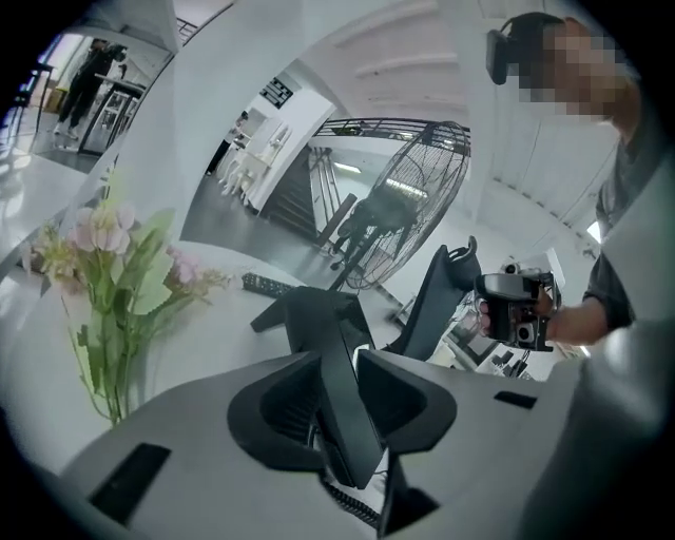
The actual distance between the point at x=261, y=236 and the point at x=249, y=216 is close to 0.42 m.
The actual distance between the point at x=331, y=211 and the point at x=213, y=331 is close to 3.43 m.
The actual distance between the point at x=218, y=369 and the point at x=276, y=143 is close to 3.00 m.
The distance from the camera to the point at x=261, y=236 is 2.03 m.
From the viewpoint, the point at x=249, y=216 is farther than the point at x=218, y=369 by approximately 1.98 m.
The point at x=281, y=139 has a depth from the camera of 2.12 m.
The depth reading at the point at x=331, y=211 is 3.30 m.
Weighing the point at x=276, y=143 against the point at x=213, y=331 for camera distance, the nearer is the point at x=213, y=331.
